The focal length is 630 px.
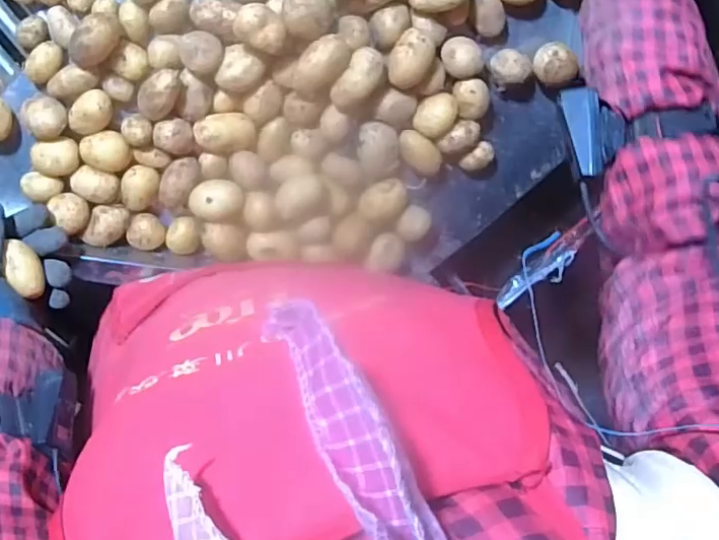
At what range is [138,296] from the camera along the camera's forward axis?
0.530 metres

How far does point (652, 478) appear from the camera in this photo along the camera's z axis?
0.791 feet

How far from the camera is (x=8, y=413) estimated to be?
425 mm

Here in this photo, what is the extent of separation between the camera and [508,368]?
0.287 metres

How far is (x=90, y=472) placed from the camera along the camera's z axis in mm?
289

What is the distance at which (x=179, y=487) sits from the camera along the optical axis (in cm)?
21.0

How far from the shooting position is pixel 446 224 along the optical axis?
2.137 ft

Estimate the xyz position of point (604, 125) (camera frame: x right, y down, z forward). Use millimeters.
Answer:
(178, -102, 419)

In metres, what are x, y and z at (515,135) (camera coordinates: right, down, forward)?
(0.161, -0.138, 0.621)

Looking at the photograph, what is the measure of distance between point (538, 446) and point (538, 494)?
0.081 ft

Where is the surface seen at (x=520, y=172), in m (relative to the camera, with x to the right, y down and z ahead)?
(0.171, -0.101, 0.641)

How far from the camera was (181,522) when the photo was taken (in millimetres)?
200

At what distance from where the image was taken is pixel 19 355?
0.452 m
